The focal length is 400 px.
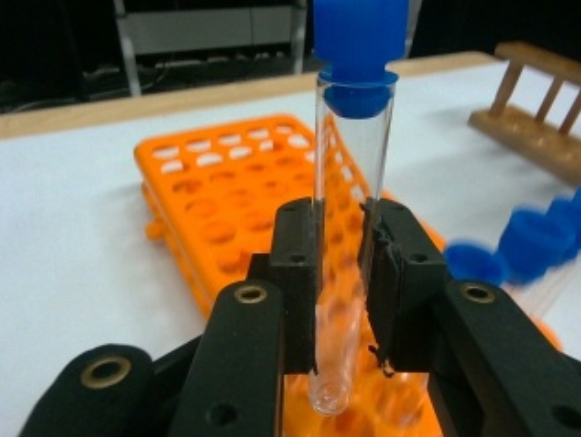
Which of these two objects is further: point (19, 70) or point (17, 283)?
point (19, 70)

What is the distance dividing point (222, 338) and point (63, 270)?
222 millimetres

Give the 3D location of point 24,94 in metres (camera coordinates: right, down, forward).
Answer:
(-1.143, -0.533, 1.737)

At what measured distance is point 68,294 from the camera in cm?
22.9

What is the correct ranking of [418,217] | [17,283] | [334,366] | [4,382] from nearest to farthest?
1. [334,366]
2. [4,382]
3. [17,283]
4. [418,217]

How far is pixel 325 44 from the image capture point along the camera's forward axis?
61mm

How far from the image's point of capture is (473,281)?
0.075 meters

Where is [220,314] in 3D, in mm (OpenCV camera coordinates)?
(-11, 16, 66)

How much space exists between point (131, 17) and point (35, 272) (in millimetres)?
1577

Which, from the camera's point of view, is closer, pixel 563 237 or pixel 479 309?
pixel 479 309

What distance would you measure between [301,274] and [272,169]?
183mm

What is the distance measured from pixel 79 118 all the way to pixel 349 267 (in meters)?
0.432

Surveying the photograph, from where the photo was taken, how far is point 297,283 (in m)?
0.078

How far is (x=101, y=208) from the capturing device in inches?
11.38

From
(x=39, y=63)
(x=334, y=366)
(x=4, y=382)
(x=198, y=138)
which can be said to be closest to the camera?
(x=334, y=366)

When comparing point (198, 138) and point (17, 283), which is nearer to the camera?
point (17, 283)

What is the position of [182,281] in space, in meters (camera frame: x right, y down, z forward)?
(-0.065, 0.038, 0.241)

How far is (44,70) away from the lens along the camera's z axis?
153.3 centimetres

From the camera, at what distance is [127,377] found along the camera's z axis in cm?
5.7

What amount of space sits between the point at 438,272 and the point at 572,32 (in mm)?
1247

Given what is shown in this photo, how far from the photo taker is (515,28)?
1138 mm

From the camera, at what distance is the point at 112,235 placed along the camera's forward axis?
0.268m

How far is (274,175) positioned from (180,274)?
84 millimetres
